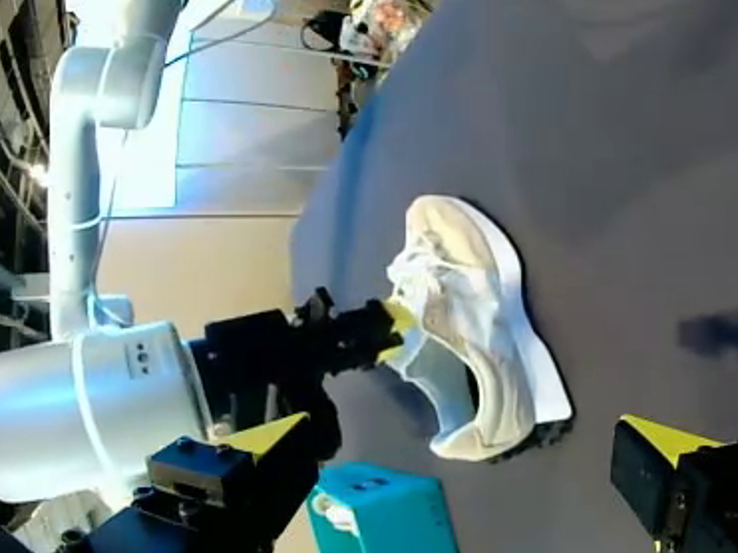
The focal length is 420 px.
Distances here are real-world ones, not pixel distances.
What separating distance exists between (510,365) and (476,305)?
0.194ft

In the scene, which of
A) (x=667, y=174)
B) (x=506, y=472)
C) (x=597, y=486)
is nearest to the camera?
(x=667, y=174)

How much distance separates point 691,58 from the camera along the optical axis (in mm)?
205

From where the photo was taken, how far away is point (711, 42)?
18.6 centimetres

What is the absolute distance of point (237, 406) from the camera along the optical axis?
276mm

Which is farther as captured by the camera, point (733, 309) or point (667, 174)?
point (667, 174)

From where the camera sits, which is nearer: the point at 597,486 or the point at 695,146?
the point at 695,146

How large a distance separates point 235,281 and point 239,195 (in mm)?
498

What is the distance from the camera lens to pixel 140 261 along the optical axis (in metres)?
2.126

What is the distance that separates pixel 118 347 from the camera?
23.4cm

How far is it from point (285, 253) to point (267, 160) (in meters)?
0.621

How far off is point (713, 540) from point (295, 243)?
1.218m

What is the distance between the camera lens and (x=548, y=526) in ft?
1.178

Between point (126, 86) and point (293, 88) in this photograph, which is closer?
point (126, 86)

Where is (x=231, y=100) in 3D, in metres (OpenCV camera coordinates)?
(-0.957, -1.125, 2.514)

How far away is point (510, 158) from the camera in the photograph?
39.6 centimetres

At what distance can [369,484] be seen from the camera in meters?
0.622

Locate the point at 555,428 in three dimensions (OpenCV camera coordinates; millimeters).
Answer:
(171, 147, 352)

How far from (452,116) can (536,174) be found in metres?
0.167

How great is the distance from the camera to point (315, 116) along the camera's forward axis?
2756mm

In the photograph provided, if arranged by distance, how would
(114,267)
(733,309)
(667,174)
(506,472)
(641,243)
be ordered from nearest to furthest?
(733,309) → (667,174) → (641,243) → (506,472) → (114,267)

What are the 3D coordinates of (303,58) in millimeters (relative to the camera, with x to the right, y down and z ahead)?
(-552, -1565, 2776)

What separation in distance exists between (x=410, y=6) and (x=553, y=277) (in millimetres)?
2282
